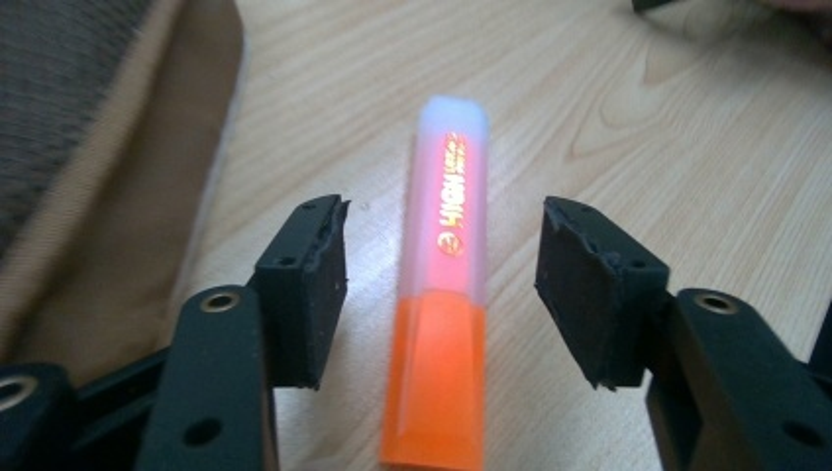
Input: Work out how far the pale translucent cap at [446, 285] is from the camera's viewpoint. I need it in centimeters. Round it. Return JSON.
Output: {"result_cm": 12}
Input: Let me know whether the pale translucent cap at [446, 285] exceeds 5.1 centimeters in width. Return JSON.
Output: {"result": false}
